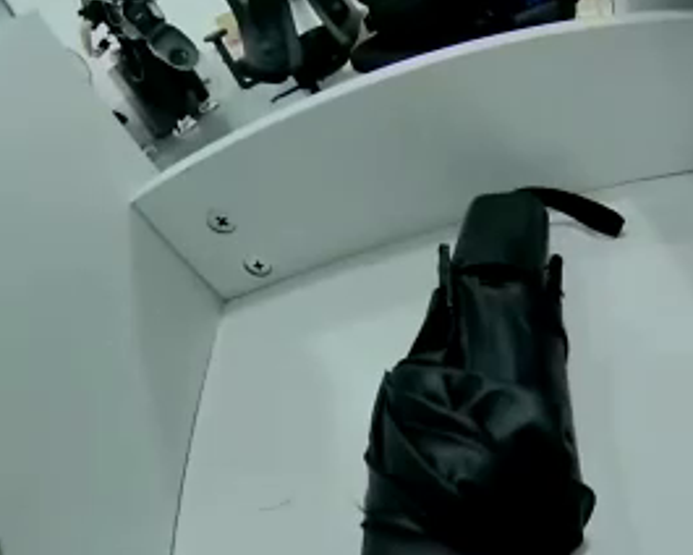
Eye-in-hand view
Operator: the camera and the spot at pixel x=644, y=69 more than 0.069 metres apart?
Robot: Yes
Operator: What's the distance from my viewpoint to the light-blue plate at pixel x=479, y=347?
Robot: I can't answer that: there isn't a light-blue plate in the photo.
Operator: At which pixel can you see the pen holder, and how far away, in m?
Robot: I can't tell, because I don't see any pen holder.
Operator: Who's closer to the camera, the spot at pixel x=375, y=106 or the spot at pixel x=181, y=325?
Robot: The spot at pixel x=375, y=106 is the nearer one.
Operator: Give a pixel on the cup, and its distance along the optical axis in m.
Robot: I can't tell, because I don't see any cup.
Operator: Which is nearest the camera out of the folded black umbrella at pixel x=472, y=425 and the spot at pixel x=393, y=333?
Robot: the folded black umbrella at pixel x=472, y=425
